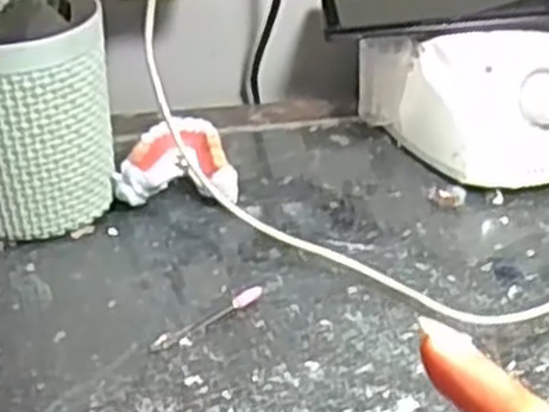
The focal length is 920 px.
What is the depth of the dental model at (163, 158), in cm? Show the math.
Opposite edges: (113, 174), (238, 174)
True size ≈ 6.9 cm
Size in pixels = 238 - 113 = 125 px
Depth = focal length × true size / size in pixels = 920 × 6.9 / 125 = 50.8 cm
